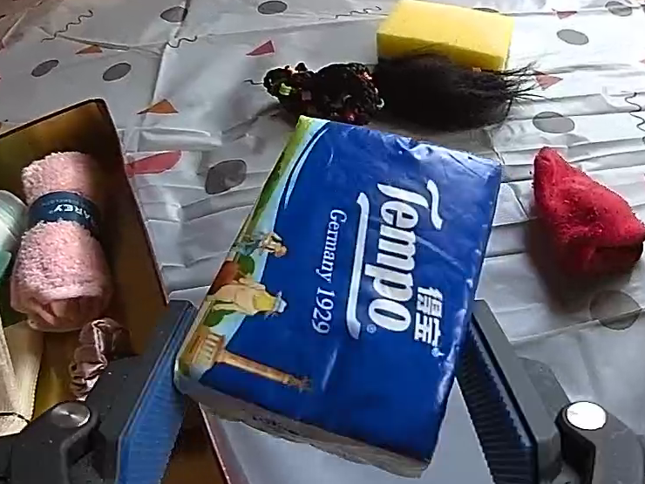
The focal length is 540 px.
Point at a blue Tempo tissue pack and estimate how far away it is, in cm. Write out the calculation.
Pixel: (346, 290)
Opposite edges: (227, 255), (470, 323)
Size in pixels = sqrt((470 - 227)^2 + (323 - 255)^2) = 252 px
True size ≈ 5.0 cm
Distance = focal length * true size / size in pixels = 540 * 5.0 / 252 = 10.7 cm
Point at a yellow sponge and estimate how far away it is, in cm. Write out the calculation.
Pixel: (445, 33)
Opposite edges: (379, 26), (512, 41)
Size in pixels = sqrt((512 - 379)^2 + (41 - 26)^2) = 134 px
True size ≈ 10.5 cm
Distance = focal length * true size / size in pixels = 540 * 10.5 / 134 = 42.3 cm
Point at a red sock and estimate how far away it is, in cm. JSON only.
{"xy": [585, 225], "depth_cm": 25.1}
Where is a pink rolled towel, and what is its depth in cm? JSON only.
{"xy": [58, 239], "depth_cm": 24.8}
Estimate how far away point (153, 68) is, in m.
0.448
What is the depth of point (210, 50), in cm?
46.6
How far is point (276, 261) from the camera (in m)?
0.105
